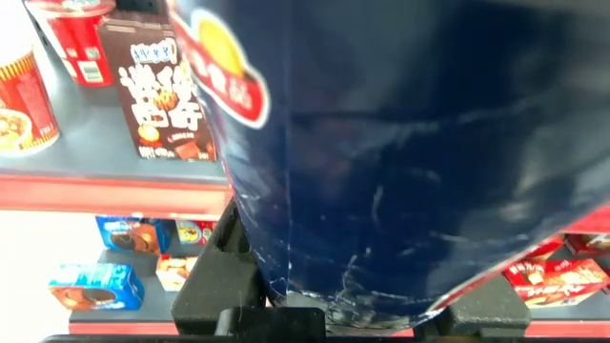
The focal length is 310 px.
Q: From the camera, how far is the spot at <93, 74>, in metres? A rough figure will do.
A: I'd estimate 0.44 metres.
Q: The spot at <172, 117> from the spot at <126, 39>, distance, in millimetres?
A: It's about 81 millimetres.
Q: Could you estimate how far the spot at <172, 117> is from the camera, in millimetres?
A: About 322 millimetres.
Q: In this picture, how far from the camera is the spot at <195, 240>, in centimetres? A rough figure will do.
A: Maybe 72 centimetres.
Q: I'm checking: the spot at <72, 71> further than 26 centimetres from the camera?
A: Yes
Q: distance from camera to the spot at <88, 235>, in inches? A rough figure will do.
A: It's about 27 inches away.
